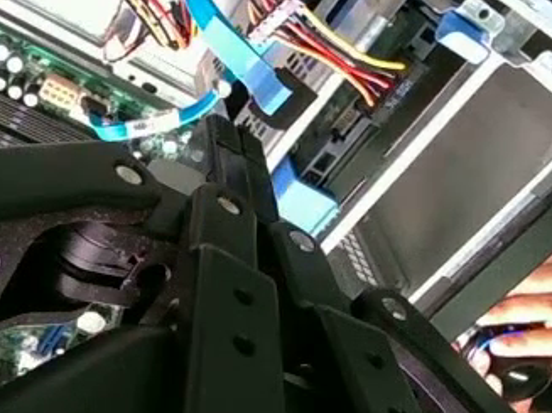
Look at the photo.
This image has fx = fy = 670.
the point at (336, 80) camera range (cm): 23.4
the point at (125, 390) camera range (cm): 7.7
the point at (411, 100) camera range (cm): 23.4
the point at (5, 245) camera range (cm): 9.1
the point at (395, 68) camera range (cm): 22.1
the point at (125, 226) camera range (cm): 11.4
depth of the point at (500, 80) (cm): 31.5
